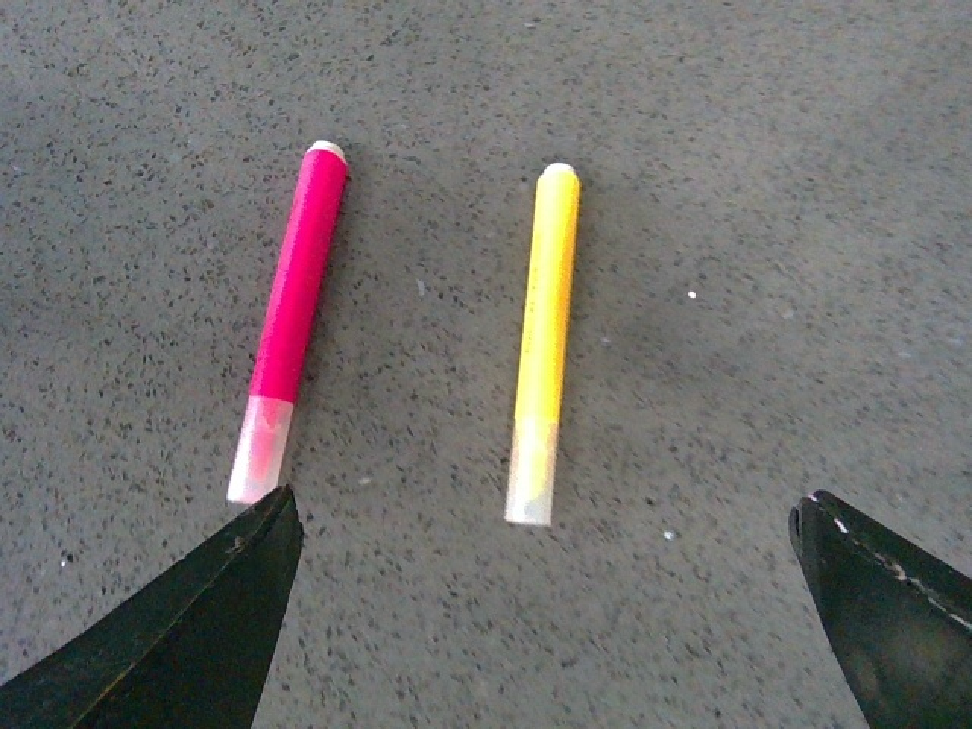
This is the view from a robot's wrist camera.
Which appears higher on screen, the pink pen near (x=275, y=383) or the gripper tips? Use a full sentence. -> In the 2D image, the pink pen near (x=275, y=383) appears higher than the gripper tips.
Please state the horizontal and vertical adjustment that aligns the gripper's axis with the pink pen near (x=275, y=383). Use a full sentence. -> The in-plane displacement from the gripper axis to the pink pen near (x=275, y=383) amounts to 0.079 m to the left and 0.035 m down.
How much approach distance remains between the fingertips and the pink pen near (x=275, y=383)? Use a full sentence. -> The fingertips would draw even with the pink pen after a forward move of 0.097 m.
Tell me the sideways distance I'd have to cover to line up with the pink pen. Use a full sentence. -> For the fingers to line up with the pink pen, the hand should shift 0.079 m to the left.
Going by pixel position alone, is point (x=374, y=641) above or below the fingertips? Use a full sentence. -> Point (x=374, y=641) appears below the fingertips in the image.
